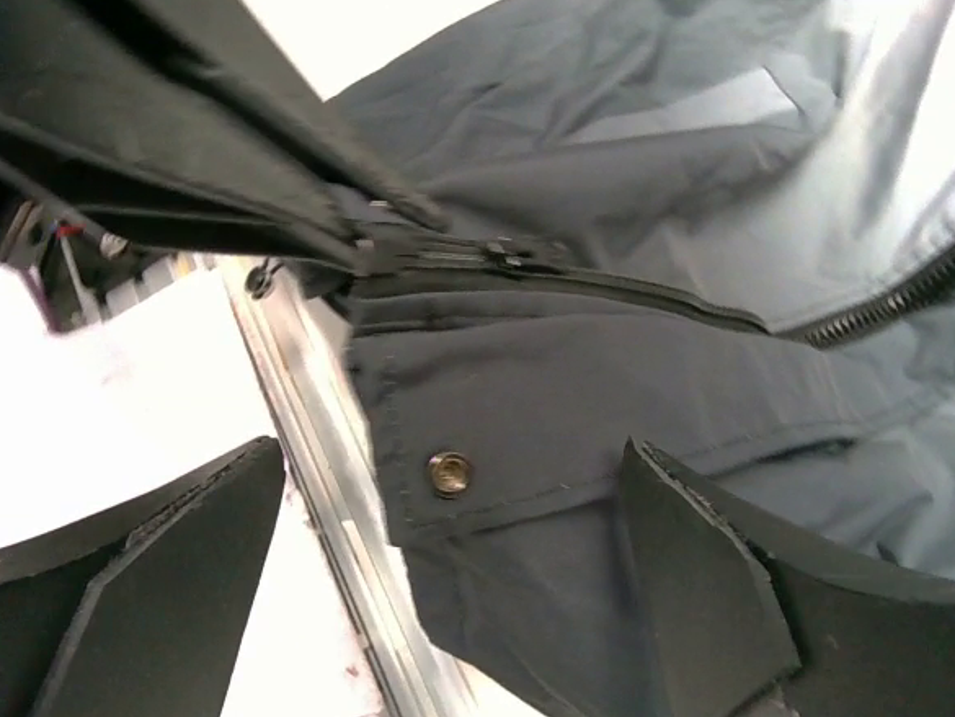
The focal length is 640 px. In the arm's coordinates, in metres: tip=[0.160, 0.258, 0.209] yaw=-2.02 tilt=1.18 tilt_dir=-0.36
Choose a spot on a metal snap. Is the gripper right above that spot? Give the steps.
Metal snap: pixel (448, 467)
Going straight down, the gripper lands at: (451, 451)
Error right in the picture ≈ 0.000 m
Error up in the picture ≈ -0.004 m
Picture right, in the arm's axes = (cos(yaw), sin(yaw)) = (cos(-2.02), sin(-2.02)) = (-0.434, -0.901)
Picture up, in the arm's axes = (-sin(yaw), cos(yaw)) = (0.901, -0.434)
Move = error right * picture right + error up * picture up = 0.000 * (-0.434, -0.901) + (-0.004) * (0.901, -0.434) = (-0.004, 0.002) m
Goal = tip + move = (0.160, 0.258) + (-0.004, 0.002) = (0.156, 0.260) m
Length of the move = sqrt((-0.004)^2 + 0.002^2) = 0.004 m
Lined up (within 0.02 m)? 0.004 < 0.02, so yes
